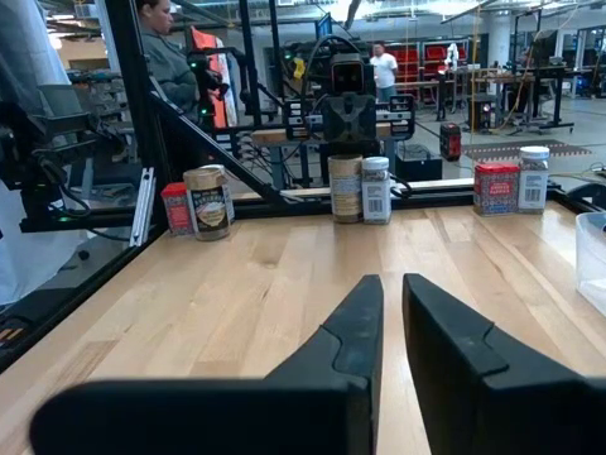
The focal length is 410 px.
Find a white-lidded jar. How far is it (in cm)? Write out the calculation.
Position in the image: (534, 171)
Endpoints: (532, 213), (535, 147)
Apparent span = sqrt((535 - 532)**2 + (213 - 147)**2) = 66 px
True span ~ 10.8 cm
Depth = focal length * true span / apparent span = 410 * 10.8 / 66 = 67.1 cm
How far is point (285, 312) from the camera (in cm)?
44.9
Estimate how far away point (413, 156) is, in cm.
255.5
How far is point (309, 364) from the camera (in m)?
0.062
